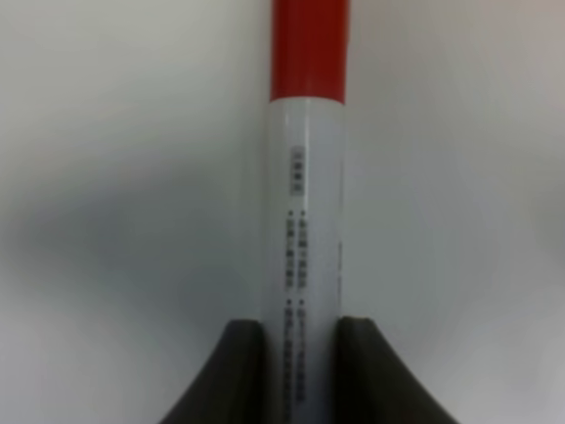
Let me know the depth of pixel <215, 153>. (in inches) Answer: roughly 5.7 in
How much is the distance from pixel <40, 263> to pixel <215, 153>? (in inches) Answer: roughly 1.9 in
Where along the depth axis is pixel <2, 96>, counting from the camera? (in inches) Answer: roughly 5.6 in
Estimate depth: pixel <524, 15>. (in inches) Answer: roughly 5.8 in
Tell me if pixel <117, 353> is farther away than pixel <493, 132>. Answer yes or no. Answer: no
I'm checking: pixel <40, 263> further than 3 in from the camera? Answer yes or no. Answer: yes
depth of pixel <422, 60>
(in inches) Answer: roughly 5.8 in
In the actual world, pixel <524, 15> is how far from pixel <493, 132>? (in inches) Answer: roughly 1.2 in
